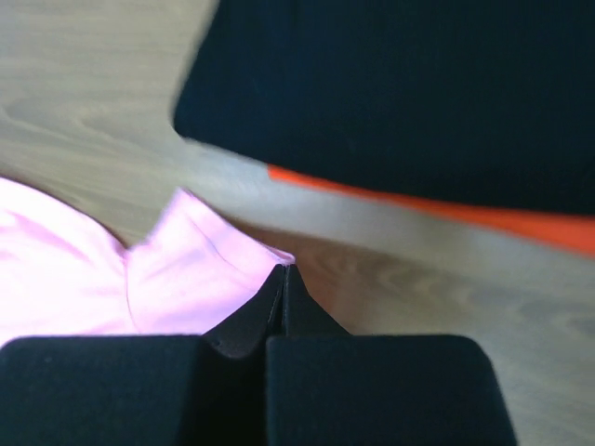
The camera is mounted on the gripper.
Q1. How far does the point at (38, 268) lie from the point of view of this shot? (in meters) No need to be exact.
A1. 0.34 m

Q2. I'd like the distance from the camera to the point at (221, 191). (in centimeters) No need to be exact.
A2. 27 cm

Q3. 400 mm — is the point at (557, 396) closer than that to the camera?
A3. Yes

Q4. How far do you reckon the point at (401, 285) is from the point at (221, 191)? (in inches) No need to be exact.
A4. 5 in

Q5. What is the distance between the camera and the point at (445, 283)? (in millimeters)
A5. 212 mm

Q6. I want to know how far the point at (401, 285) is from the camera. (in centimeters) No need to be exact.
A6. 22 cm

